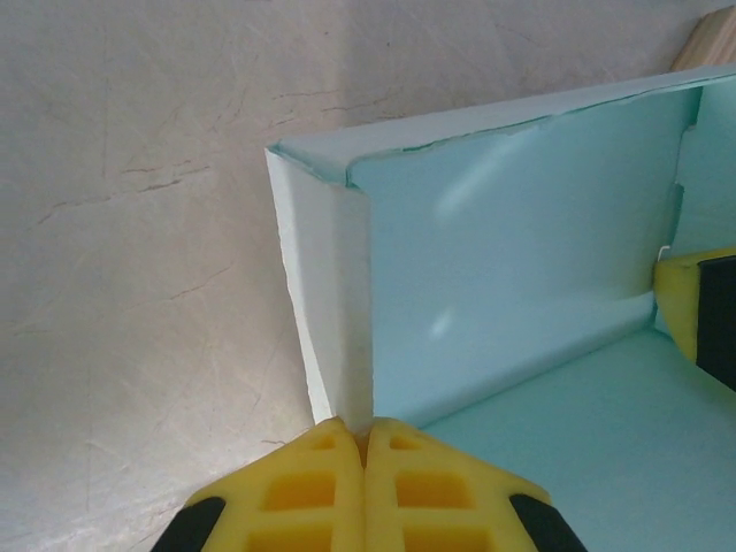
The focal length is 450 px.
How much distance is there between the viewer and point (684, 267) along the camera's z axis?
0.486 ft

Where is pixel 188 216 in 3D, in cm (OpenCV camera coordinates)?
(-4.4, -1.6, 11.5)

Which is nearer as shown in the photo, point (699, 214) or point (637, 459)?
point (637, 459)

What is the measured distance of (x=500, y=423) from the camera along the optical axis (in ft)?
0.495

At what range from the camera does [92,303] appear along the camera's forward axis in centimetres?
10.6

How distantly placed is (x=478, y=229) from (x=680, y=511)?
0.095m

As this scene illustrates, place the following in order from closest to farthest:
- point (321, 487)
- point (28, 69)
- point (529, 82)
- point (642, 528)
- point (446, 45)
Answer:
point (321, 487) → point (28, 69) → point (642, 528) → point (446, 45) → point (529, 82)

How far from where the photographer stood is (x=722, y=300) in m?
0.137

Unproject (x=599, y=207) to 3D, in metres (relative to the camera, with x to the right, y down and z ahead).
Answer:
(0.081, -0.024, 0.152)

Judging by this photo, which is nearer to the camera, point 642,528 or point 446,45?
point 642,528

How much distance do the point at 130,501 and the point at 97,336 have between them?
0.143 ft

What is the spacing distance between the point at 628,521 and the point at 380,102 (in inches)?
5.45

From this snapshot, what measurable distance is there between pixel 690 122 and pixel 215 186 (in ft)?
0.515

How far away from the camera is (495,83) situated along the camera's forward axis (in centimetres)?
16.4

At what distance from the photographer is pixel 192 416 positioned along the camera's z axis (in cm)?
11.9

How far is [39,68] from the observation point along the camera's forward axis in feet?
0.320

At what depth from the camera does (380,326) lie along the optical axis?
0.435 feet

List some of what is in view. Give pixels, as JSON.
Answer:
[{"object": "doubled-over end wall", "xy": [334, 334]}]
